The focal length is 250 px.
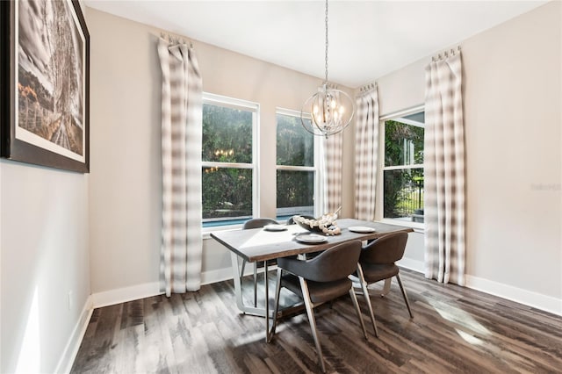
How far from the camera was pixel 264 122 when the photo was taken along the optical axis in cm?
358

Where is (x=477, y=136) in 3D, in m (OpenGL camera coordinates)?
(2.31, 0.59, -2.98)

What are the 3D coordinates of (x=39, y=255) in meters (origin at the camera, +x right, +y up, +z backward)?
(-1.21, -0.34, -1.27)

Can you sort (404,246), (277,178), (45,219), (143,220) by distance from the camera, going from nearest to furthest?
1. (45,219)
2. (404,246)
3. (143,220)
4. (277,178)

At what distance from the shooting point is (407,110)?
376 centimetres

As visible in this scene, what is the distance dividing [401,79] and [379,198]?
72.9 inches

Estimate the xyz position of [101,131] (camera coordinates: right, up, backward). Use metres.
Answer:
(-1.81, 0.56, -2.55)

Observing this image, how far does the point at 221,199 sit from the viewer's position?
3395mm

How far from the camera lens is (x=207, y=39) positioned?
3039 mm

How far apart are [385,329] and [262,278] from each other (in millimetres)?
1620

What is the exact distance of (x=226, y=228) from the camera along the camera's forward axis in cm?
342

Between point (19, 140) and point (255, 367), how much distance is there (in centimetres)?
179

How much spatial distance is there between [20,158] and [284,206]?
3.10 meters

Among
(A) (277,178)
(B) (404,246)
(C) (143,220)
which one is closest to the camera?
(B) (404,246)

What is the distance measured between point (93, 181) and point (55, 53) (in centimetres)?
143

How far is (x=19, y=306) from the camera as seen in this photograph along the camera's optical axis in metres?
1.07

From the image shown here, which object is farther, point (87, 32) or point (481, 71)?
point (481, 71)

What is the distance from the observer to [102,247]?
8.43 feet

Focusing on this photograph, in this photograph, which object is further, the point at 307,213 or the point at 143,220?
the point at 307,213

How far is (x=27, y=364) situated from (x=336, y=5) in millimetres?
3308

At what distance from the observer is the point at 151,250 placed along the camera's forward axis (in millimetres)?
2824

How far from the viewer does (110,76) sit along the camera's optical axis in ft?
8.46

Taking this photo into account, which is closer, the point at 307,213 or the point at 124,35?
the point at 124,35
